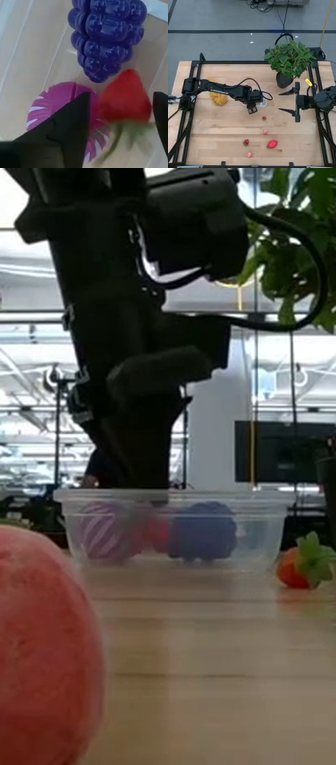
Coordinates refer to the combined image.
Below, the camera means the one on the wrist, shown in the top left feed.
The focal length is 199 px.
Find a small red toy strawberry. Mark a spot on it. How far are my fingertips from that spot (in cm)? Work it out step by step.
Where the fingertips would meet: at (123, 102), depth ≈ 11.0 cm
Small red toy strawberry: at (123, 99), depth ≈ 11.6 cm
Forward = object depth - fingertip depth = 11.6 - 11.0 = 0.6 cm
Right of the fingertips ≈ 0.1 cm
Down from the fingertips ≈ 0.0 cm
Distance = √(forward² + right² + down²) = √(0.6² + 0.1² + 0.0²) = 0.6 cm
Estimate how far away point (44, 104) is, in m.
0.119
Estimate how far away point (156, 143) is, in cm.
15.2
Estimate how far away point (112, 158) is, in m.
0.158
